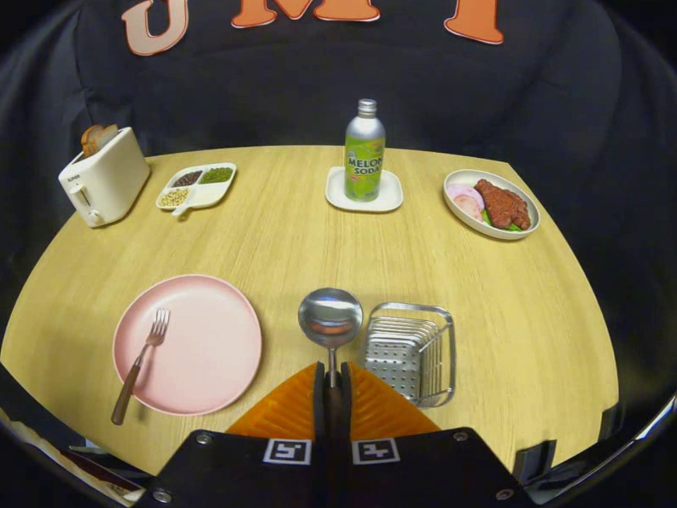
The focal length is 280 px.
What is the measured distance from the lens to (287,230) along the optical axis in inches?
17.24

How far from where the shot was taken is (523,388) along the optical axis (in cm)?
24.4

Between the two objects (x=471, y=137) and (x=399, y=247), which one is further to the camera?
(x=471, y=137)

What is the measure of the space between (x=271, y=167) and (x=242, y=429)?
1.949 ft

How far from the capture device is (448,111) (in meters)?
0.601

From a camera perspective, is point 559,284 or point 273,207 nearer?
point 559,284

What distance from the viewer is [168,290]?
0.326 metres

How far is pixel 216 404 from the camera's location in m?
0.232

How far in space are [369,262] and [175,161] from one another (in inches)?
24.58

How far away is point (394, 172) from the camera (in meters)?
0.560

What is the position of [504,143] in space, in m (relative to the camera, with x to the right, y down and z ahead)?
(0.486, -0.368, 0.648)

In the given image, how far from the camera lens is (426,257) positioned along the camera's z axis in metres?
0.394

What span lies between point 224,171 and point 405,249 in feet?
1.375

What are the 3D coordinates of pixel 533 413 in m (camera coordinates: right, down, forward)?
(0.234, 0.219, 0.216)

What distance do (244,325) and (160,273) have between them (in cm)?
18.5

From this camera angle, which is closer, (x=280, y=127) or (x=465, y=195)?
(x=465, y=195)

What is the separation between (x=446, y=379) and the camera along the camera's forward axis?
0.262 metres

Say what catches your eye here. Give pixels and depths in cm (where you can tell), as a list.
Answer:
- plate (202,343): 29.0 cm
- bench (309,232): 43.4 cm
- spoon (330,319)
